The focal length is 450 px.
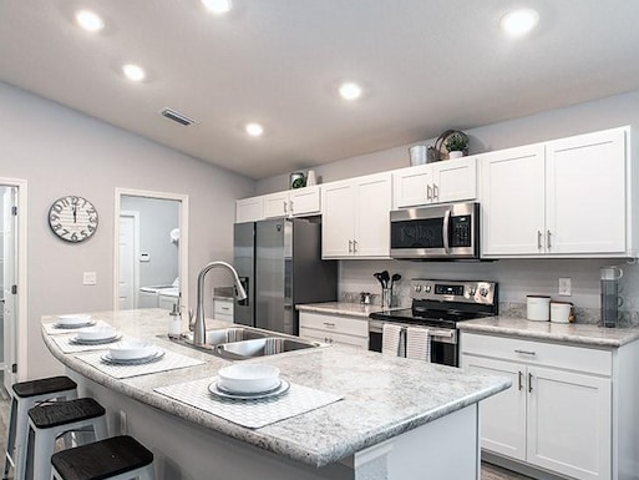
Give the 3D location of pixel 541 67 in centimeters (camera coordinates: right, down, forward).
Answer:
(126, -98, 265)

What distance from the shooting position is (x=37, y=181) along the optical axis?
4.18m

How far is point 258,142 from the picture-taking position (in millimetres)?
4446

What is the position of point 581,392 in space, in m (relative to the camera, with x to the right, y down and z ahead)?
(1.39, 0.81, 2.42)

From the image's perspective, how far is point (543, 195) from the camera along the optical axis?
9.27 ft

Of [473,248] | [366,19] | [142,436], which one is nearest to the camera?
[142,436]

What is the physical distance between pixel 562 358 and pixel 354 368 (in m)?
1.51

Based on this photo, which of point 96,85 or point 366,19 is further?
point 96,85

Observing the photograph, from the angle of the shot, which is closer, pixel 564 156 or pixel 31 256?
pixel 564 156

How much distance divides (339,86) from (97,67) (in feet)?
6.09

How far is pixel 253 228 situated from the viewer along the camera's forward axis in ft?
15.2

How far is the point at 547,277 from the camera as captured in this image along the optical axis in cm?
310

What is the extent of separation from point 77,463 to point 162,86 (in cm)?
290

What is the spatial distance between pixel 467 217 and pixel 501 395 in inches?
46.2

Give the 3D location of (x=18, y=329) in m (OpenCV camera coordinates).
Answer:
(-2.74, 0.82, 4.06)

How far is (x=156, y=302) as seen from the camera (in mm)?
6356

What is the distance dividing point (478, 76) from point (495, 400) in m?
1.97

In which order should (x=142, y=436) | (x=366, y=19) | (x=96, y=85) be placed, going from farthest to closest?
(x=96, y=85) > (x=366, y=19) > (x=142, y=436)

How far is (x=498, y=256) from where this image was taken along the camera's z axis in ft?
10.1

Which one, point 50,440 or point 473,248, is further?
point 473,248

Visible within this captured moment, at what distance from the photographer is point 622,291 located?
2809mm

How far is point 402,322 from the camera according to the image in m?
3.21

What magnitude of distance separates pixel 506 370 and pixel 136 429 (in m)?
2.06
